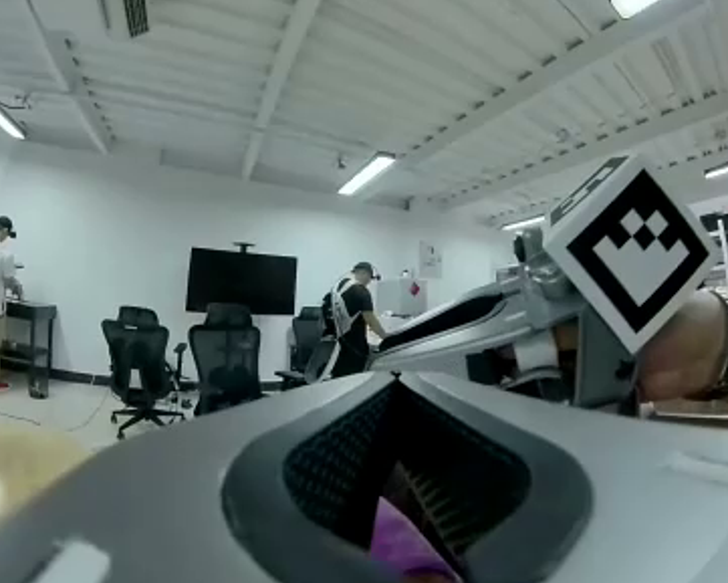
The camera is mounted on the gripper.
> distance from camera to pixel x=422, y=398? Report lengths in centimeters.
Roughly 9.6 cm
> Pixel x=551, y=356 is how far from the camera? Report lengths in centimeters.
Roughly 14.0 cm
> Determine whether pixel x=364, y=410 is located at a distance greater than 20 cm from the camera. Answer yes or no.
No
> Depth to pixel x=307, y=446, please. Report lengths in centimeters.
Roughly 7.3 cm
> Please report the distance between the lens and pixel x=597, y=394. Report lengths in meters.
Roughly 0.124 m
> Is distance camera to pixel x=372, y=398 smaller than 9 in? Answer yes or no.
Yes
